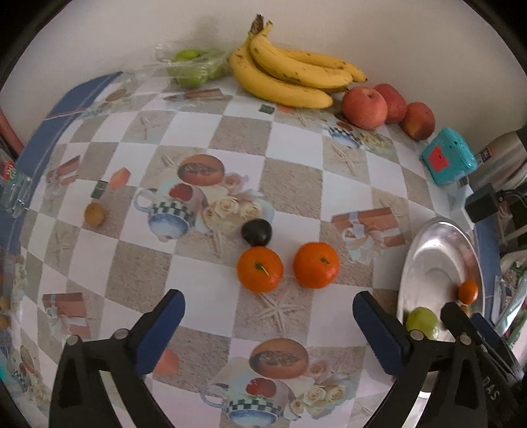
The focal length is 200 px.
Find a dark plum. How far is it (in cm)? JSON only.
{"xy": [256, 232], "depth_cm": 16.9}
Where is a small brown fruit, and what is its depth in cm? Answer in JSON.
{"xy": [95, 214], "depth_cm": 15.3}
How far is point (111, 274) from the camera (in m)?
0.154
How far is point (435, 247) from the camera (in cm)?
21.0
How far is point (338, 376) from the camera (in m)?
0.151
